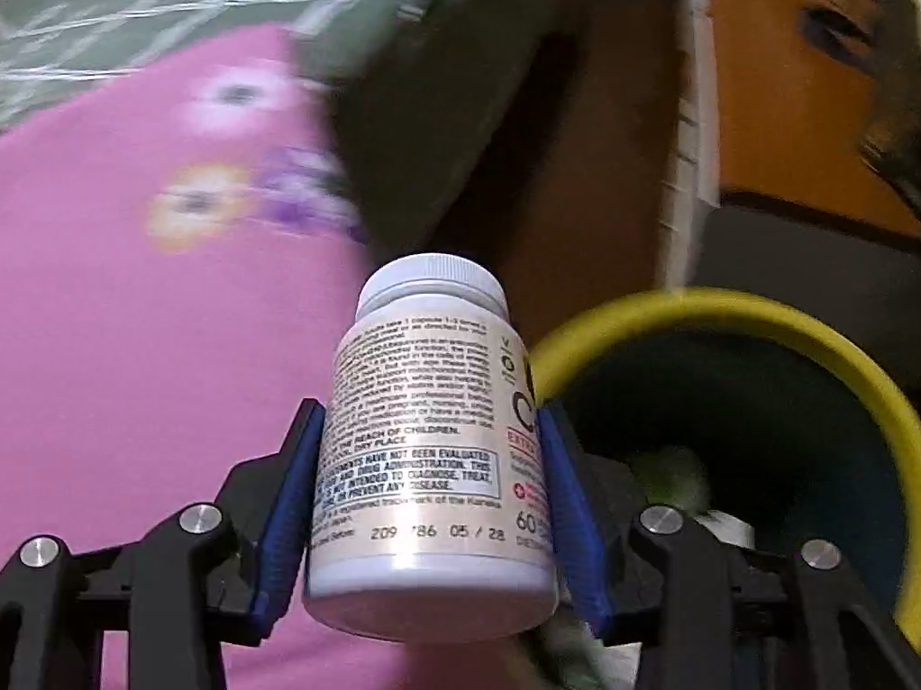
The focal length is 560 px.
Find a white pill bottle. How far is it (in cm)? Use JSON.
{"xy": [424, 455], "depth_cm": 9.1}
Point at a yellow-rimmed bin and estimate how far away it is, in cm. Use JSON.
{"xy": [883, 409], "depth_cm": 20.0}
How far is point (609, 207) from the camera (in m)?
1.319
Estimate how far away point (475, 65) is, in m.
1.031
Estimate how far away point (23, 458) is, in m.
0.183
